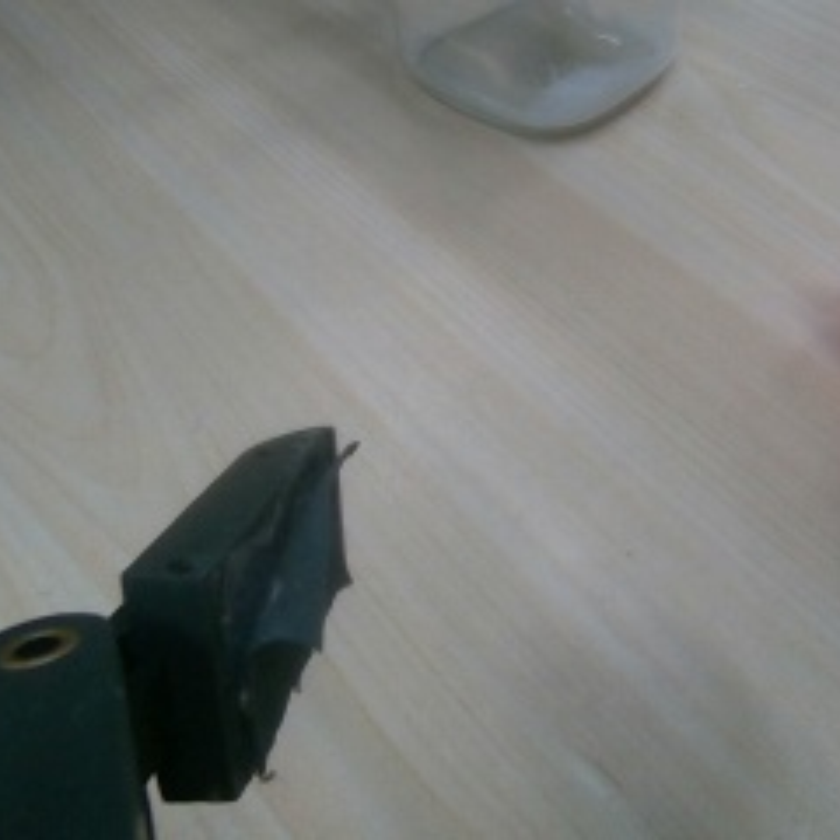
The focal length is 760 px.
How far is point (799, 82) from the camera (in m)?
0.229
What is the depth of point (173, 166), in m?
0.207
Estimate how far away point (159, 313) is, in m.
0.177
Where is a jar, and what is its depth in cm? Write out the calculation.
Location: (540, 64)
Opposite edges: (407, 66), (666, 66)
Apparent size = 666 - 407 = 259 px
Actual size ~ 7.8 cm
Depth = focal length * actual size / apparent size = 760 * 7.8 / 259 = 22.9 cm
